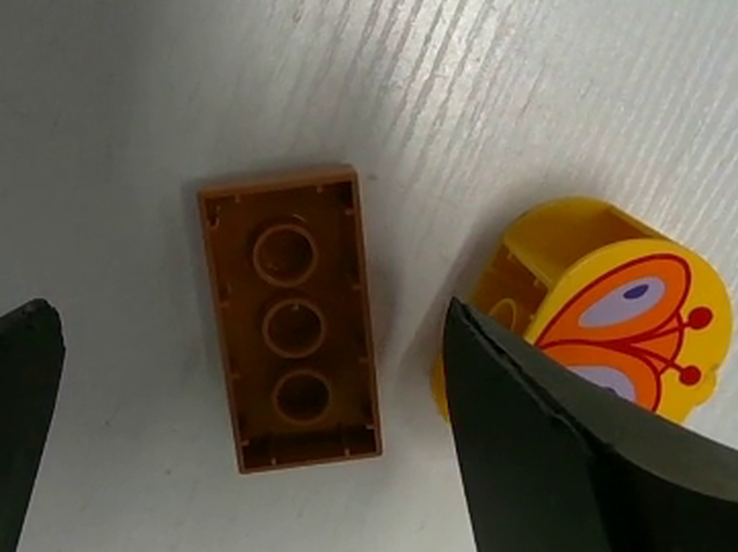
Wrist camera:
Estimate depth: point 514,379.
approx. 110 mm

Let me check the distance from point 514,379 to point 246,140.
approx. 80 mm

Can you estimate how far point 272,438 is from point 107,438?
approx. 39 mm

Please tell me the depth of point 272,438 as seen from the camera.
approx. 177 mm

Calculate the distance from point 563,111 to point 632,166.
approx. 20 mm

